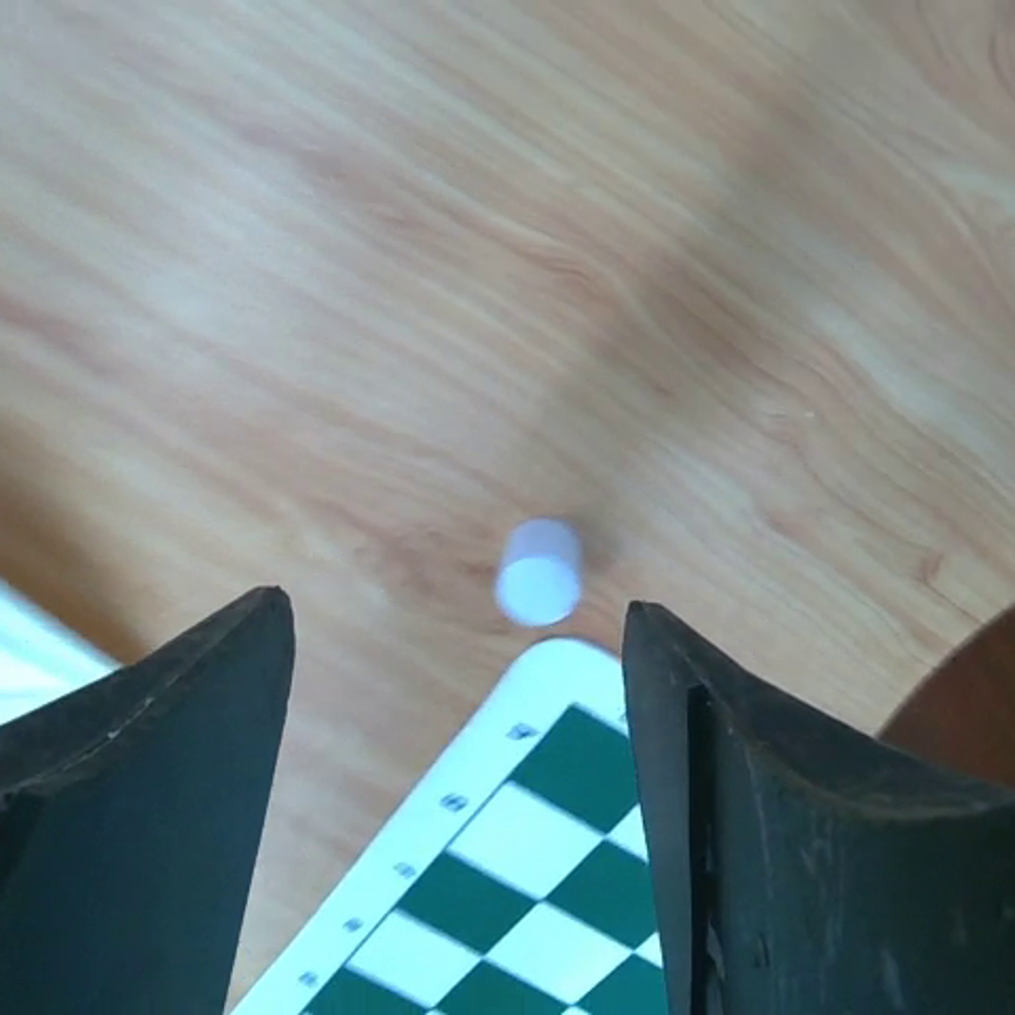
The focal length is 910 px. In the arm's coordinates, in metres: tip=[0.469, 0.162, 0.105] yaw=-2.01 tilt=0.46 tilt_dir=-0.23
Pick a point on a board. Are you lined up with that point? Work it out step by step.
Board: pixel (483, 918)
Spot straight below the gripper: (505, 432)
Offset right in the image: about -0.009 m
Offset up in the image: about -0.176 m
Image right, in the arm's axes = (cos(yaw), sin(yaw)) = (cos(-2.01), sin(-2.01)) = (-0.425, -0.905)
Image up, in the arm's axes = (-sin(yaw), cos(yaw)) = (0.905, -0.425)
Move = offset right * image right + offset up * image up = -0.009 * (-0.425, -0.905) + (-0.176) * (0.905, -0.425) = (-0.155, 0.083) m
Target = tip + move = (0.469, 0.162) + (-0.155, 0.083) = (0.314, 0.245) m
Distance to move = sqrt((-0.155)^2 + 0.083^2) = 0.176 m
Lined up (within 0.02 m)? 0.176 >= 0.02, so no
